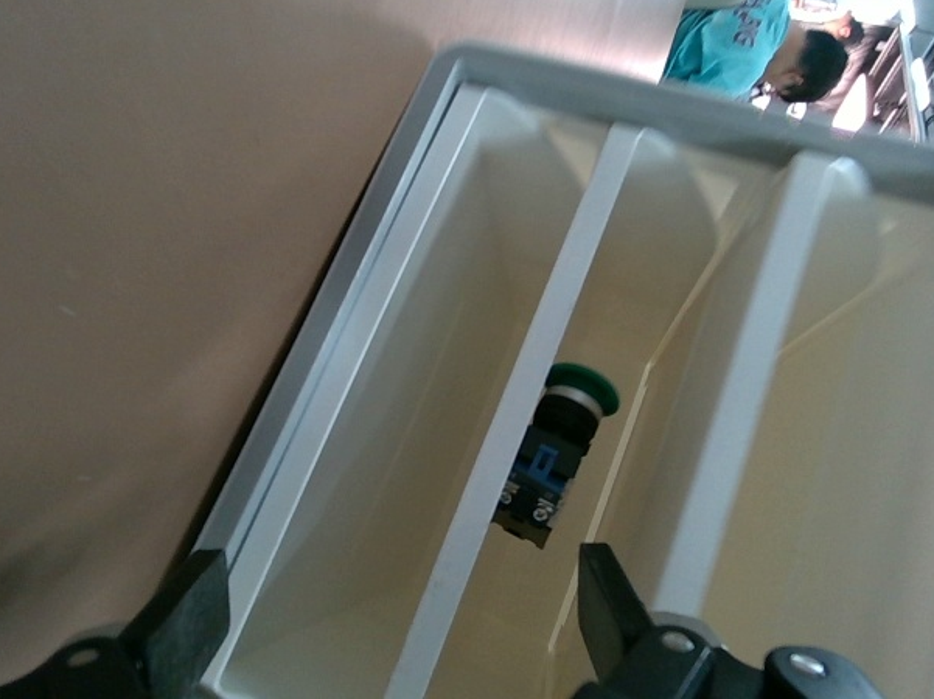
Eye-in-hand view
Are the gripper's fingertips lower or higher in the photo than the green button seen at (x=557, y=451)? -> lower
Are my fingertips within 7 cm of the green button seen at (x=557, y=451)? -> nope
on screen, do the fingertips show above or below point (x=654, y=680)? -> above
